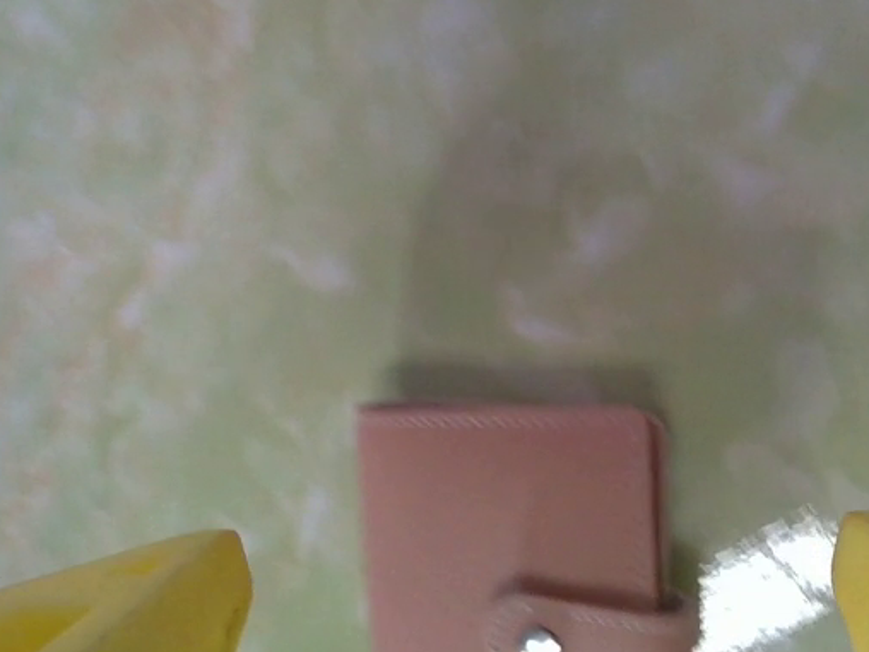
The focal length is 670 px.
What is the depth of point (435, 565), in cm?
16.3
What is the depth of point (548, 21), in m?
0.161
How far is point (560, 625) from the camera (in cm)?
15.0
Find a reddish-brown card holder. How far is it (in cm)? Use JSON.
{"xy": [515, 521], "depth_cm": 15.6}
